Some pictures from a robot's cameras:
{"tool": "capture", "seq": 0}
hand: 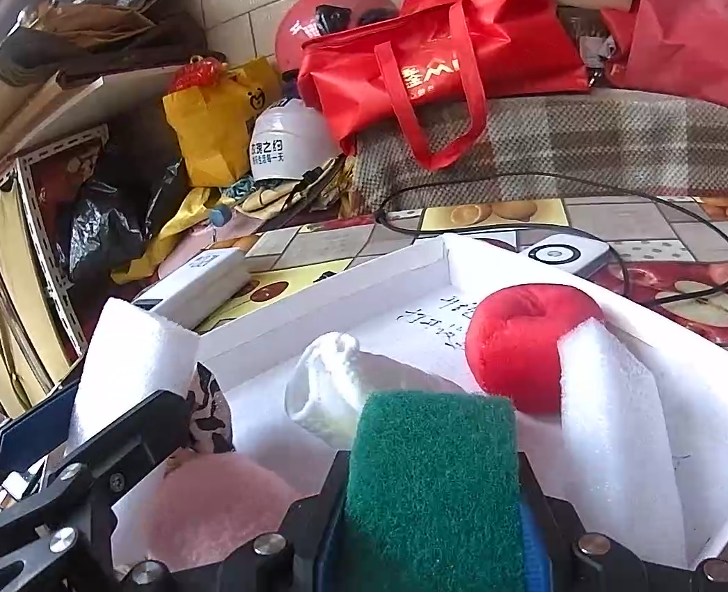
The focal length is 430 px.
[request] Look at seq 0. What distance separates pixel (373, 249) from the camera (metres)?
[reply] 0.439
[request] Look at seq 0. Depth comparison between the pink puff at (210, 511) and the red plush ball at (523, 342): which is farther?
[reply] red plush ball
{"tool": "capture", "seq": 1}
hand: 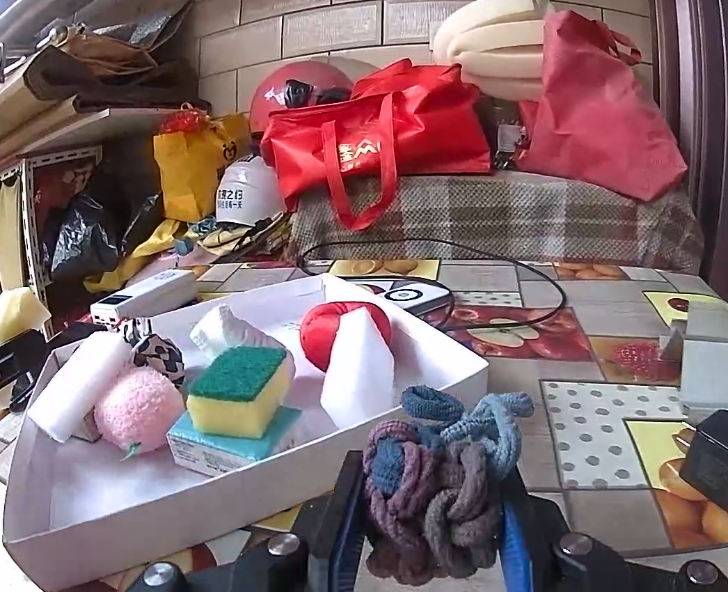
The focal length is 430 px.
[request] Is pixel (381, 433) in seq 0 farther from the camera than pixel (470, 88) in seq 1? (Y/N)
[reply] N
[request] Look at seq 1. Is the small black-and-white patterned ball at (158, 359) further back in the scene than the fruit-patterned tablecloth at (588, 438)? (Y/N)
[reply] Y
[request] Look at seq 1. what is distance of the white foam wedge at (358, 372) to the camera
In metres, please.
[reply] 0.237
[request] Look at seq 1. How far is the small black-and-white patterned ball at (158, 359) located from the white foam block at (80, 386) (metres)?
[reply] 0.068
